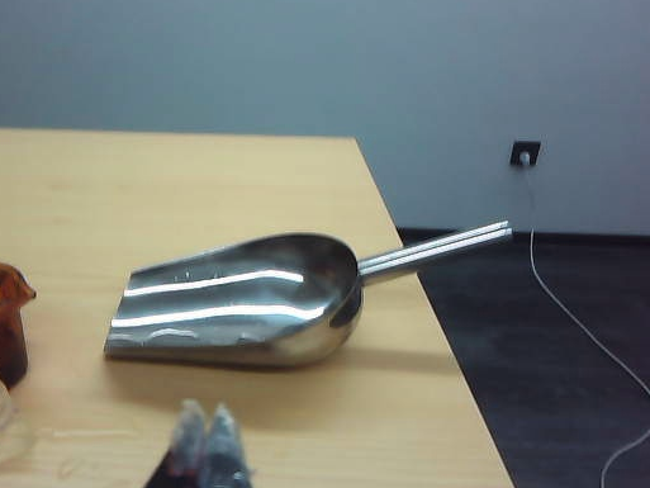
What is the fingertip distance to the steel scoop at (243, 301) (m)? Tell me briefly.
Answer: Roughly 0.298 m.
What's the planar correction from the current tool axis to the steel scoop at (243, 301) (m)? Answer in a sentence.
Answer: It's 0.008 m left and 0.180 m down in the gripper's frame.
